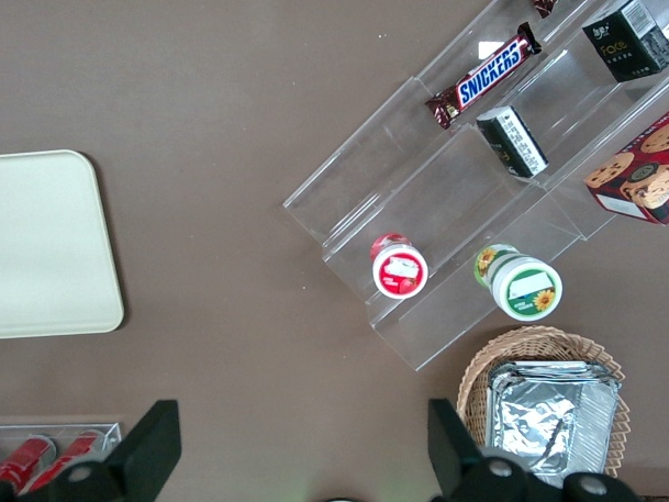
**Question:** Point 129,245 nearer to the lens than point 608,179? Reply YES or NO.
**Answer:** NO

**Question:** Camera-to-point 243,350 range? Give it in centimetres.
**Answer:** 63.3cm

**Question:** Give the depth of point 536,332 relative to the camera. Give it in centimetres.
**Answer:** 58.3cm

**Question:** the camera and point 197,430 less than 40cm apart? Reply YES or NO.
**Answer:** NO

